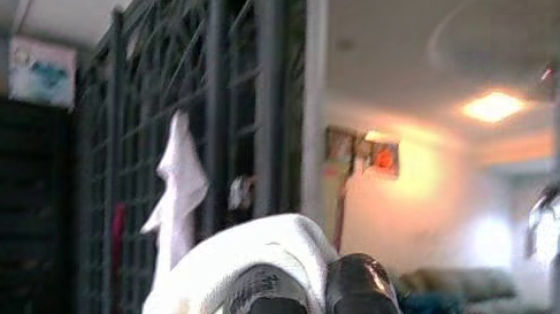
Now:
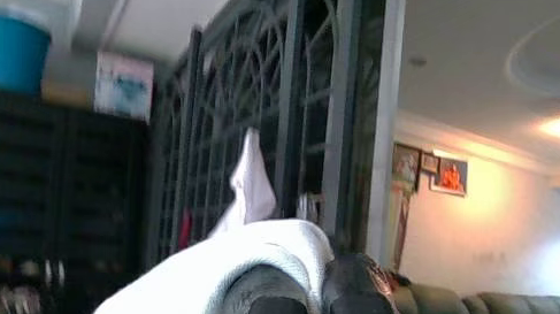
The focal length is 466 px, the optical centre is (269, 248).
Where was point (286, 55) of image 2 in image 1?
[211, 37]
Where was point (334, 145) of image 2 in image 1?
[263, 128]
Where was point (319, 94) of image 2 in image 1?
[245, 77]
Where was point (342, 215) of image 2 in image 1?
[275, 197]
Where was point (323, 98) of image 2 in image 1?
[250, 80]
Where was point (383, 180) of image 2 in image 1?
[313, 160]
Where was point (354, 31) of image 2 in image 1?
[278, 11]
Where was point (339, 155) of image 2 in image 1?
[269, 138]
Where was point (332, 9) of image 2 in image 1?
out of view
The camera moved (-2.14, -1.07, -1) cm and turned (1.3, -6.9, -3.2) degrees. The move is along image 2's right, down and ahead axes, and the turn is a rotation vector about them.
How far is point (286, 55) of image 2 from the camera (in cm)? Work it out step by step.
In image 1: (211, 37)
Lens distortion: small
With the camera's turn undone = (211, 37) rotated by (-1.3, 6.9, 3.2) degrees = (279, 50)
Shift in x = 279 − 286 = -7 px, too small to triangulate
Depth by eye ≈ 123.0 cm
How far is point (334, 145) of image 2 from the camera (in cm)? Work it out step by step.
In image 1: (263, 128)
Lens distortion: small
With the camera's turn undone = (263, 128) rotated by (-1.3, 6.9, 3.2) degrees = (326, 140)
Shift in x = 326 − 334 = -8 px, too small to triangulate
Depth by eye ≈ 113.2 cm
